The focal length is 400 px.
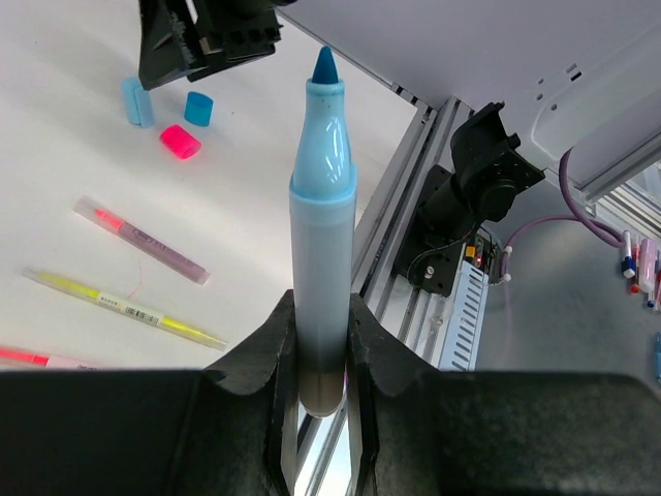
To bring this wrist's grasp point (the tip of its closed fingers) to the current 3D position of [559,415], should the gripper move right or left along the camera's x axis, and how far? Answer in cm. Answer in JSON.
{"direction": "right", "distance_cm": 2.0}

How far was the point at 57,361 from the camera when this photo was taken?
0.869ft

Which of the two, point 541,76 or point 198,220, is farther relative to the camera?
point 541,76

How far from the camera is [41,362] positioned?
0.859 ft

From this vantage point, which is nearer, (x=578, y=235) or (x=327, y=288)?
(x=327, y=288)

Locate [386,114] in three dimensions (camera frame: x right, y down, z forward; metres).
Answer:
(0.079, -0.200, 0.584)

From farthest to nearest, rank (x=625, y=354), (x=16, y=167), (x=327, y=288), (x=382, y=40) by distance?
1. (x=382, y=40)
2. (x=625, y=354)
3. (x=16, y=167)
4. (x=327, y=288)

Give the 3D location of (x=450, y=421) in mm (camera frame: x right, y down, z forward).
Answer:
(11, 16, 39)

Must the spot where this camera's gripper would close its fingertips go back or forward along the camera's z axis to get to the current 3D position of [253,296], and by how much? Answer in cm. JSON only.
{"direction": "forward", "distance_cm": 20.2}

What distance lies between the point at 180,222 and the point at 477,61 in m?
0.541

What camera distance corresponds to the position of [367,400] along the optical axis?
7.8cm

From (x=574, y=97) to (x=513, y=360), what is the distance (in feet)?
0.881

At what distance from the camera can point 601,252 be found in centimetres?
62.5

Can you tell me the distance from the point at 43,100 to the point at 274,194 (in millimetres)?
226

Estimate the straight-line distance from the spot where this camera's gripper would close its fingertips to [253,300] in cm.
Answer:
21.2

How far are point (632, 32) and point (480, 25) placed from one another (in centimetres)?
36.0

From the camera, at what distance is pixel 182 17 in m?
0.266

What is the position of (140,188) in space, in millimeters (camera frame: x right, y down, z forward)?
(-172, -57, 360)

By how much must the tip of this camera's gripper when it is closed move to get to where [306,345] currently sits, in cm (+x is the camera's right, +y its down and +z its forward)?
(-0.5, 0.6, -4.1)

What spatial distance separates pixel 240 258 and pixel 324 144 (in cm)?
30.1

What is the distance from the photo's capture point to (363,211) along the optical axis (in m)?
0.463

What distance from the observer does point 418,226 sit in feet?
1.536

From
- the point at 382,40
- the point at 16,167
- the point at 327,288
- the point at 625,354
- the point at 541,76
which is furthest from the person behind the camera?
the point at 382,40

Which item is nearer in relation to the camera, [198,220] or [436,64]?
[198,220]

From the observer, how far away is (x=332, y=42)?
27.29 inches

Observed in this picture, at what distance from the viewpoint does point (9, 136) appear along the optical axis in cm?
33.5

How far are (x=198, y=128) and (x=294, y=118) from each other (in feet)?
0.404
